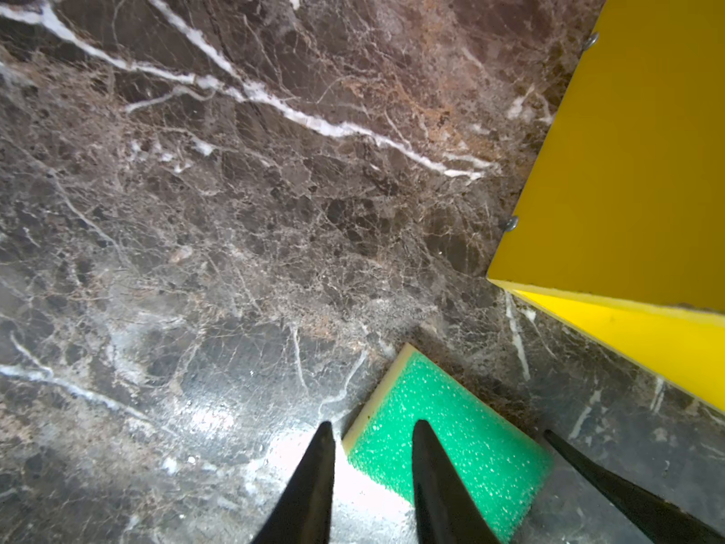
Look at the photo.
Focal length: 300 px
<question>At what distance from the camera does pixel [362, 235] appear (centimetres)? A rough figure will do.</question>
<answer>18 centimetres</answer>
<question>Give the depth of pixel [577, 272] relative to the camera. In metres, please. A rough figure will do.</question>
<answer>0.13 metres</answer>
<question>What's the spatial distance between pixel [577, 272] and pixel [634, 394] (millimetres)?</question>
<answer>164 millimetres</answer>
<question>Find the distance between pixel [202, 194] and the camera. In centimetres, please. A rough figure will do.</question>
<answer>17 centimetres</answer>
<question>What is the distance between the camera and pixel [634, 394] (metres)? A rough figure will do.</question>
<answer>0.22 metres</answer>
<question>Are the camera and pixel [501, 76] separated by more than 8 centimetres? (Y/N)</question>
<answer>Y</answer>
